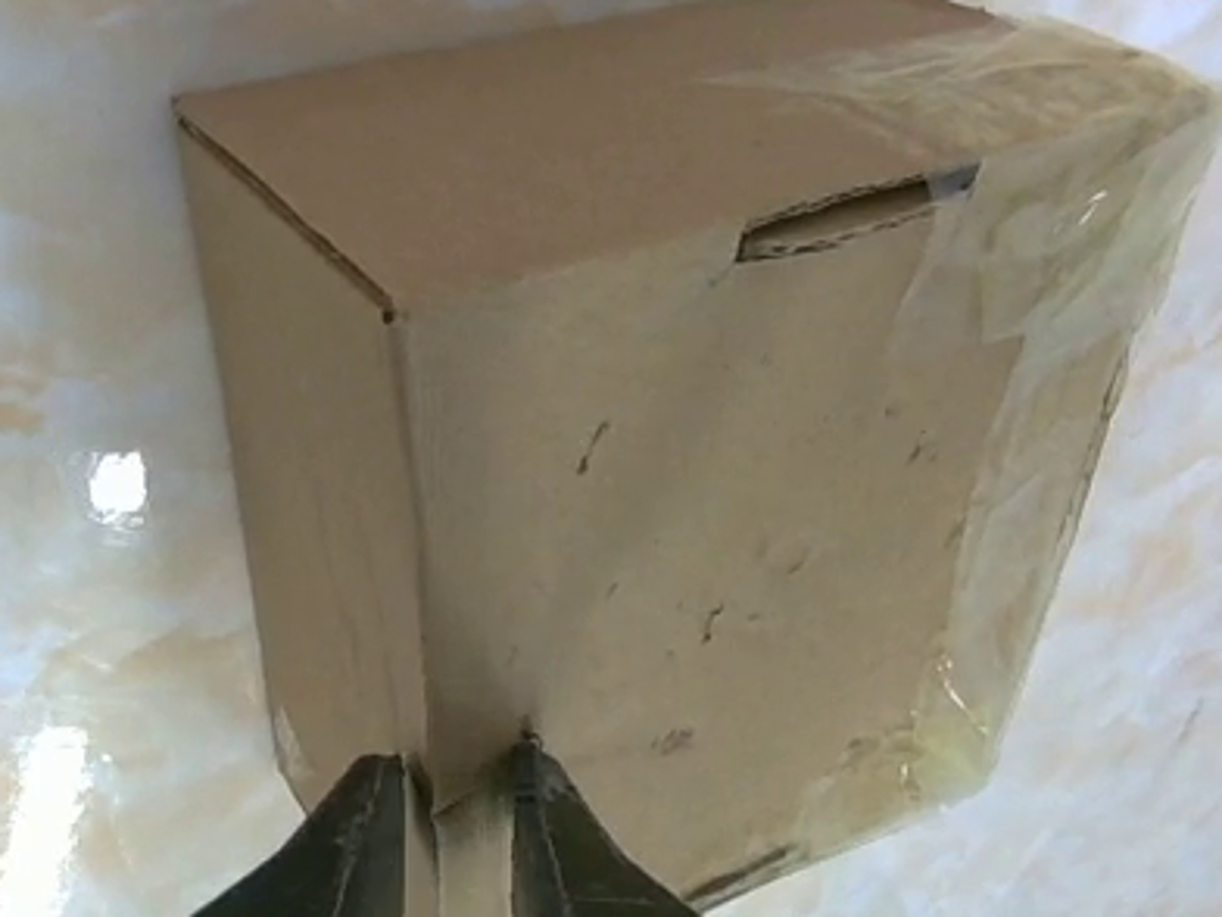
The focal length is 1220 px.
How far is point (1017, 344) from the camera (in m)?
0.140
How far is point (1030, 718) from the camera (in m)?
0.353
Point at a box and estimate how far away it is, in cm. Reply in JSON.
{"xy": [668, 354], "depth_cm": 11.5}
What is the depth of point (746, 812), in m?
0.176
